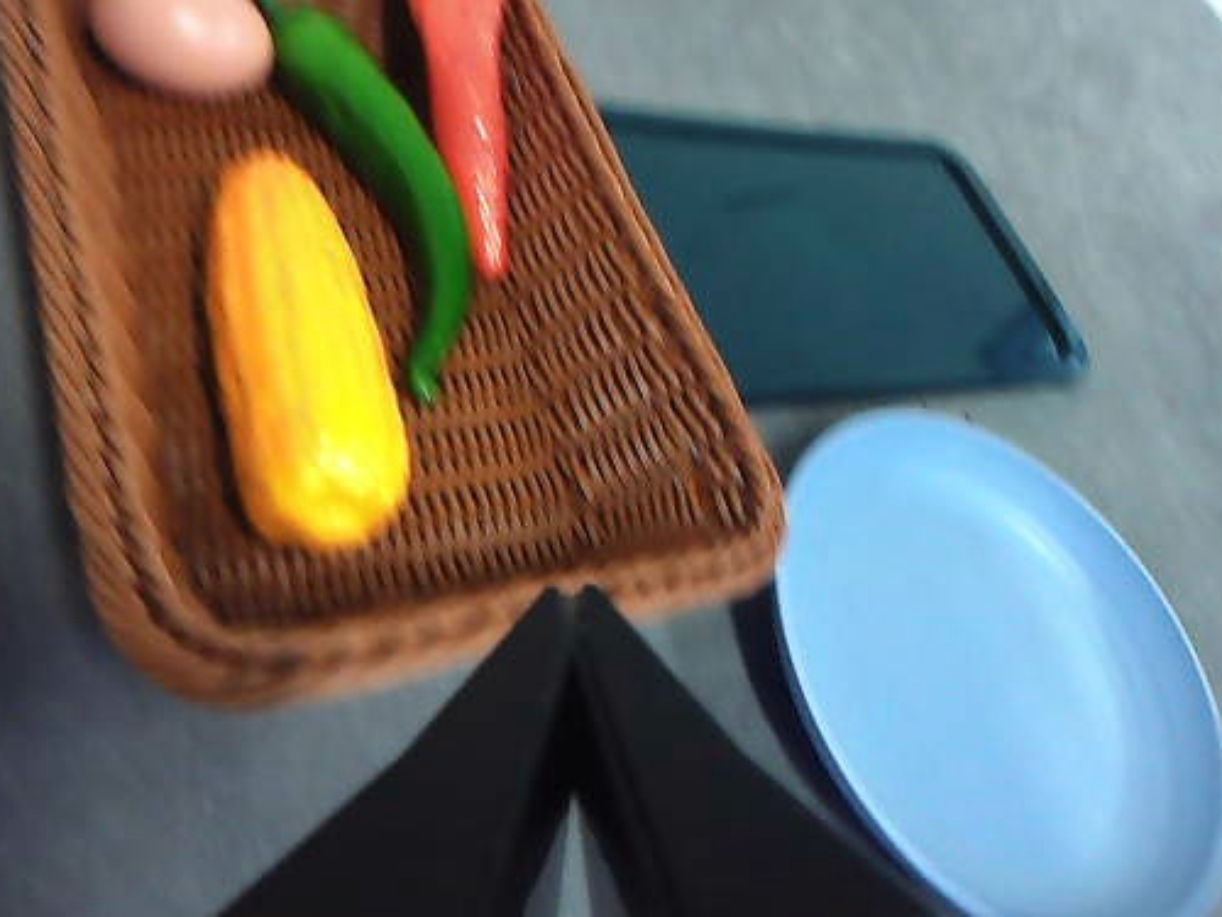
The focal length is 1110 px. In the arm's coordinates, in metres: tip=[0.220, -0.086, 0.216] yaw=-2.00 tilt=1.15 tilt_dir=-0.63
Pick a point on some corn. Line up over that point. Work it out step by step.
Corn: pixel (304, 355)
Going straight down, the gripper lands: below the image
Error right in the image ≈ -0.023 m
Error up in the image ≈ 0.147 m
Image right, in the arm's axes = (cos(yaw), sin(yaw)) = (cos(-2.00), sin(-2.00)) = (-0.416, -0.909)
Image up, in the arm's axes = (-sin(yaw), cos(yaw)) = (0.909, -0.416)
Move = error right × image right + error up × image up = -0.023 × (-0.416, -0.909) + 0.147 × (0.909, -0.416) = (0.143, -0.040) m
New position = tip + move = (0.220, -0.086) + (0.143, -0.040) = (0.363, -0.126) m
Length of the move = √(0.143² + (-0.040)²) = 0.148 m
Lined up already (within 0.02 m)? 0.148 ≥ 0.02, so no
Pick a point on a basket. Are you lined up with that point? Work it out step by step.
Basket: pixel (94, 446)
Going straight down, the gripper lands: below the image
Error right in the image ≈ -0.067 m
Error up in the image ≈ 0.103 m
Image right, in the arm's axes = (cos(yaw), sin(yaw)) = (cos(-2.00), sin(-2.00)) = (-0.416, -0.909)
Image up, in the arm's axes = (-sin(yaw), cos(yaw)) = (0.909, -0.416)
Move = error right × image right + error up × image up = -0.067 × (-0.416, -0.909) + 0.103 × (0.909, -0.416) = (0.121, 0.018) m
New position = tip + move = (0.220, -0.086) + (0.121, 0.018) = (0.341, -0.068) m
Length of the move = √(0.121² + 0.018²) = 0.122 m
Lined up (within 0.02 m)? 0.122 ≥ 0.02, so no
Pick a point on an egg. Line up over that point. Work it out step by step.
Egg: pixel (179, 25)
Going straight down, the gripper lands: below the image
Error right in the image ≈ -0.088 m
Error up in the image ≈ 0.286 m
Image right, in the arm's axes = (cos(yaw), sin(yaw)) = (cos(-2.00), sin(-2.00)) = (-0.416, -0.909)
Image up, in the arm's axes = (-sin(yaw), cos(yaw)) = (0.909, -0.416)
Move = error right × image right + error up × image up = -0.088 × (-0.416, -0.909) + 0.286 × (0.909, -0.416) = (0.297, -0.039) m
New position = tip + move = (0.220, -0.086) + (0.297, -0.039) = (0.517, -0.125) m
Length of the move = √(0.297² + (-0.039)²) = 0.300 m
Lined up already (within 0.02 m)? 0.300 ≥ 0.02, so no
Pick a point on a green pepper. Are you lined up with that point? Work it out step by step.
Green pepper: pixel (375, 155)
Going straight down, the gripper lands: below the image
Error right in the image ≈ -0.013 m
Error up in the image ≈ 0.270 m
Image right, in the arm's axes = (cos(yaw), sin(yaw)) = (cos(-2.00), sin(-2.00)) = (-0.416, -0.909)
Image up, in the arm's axes = (-sin(yaw), cos(yaw)) = (0.909, -0.416)
Move = error right × image right + error up × image up = -0.013 × (-0.416, -0.909) + 0.270 × (0.909, -0.416) = (0.251, -0.101) m
New position = tip + move = (0.220, -0.086) + (0.251, -0.101) = (0.471, -0.187) m
Length of the move = √(0.251² + (-0.101)²) = 0.271 m
Lined up (within 0.02 m)? 0.271 ≥ 0.02, so no
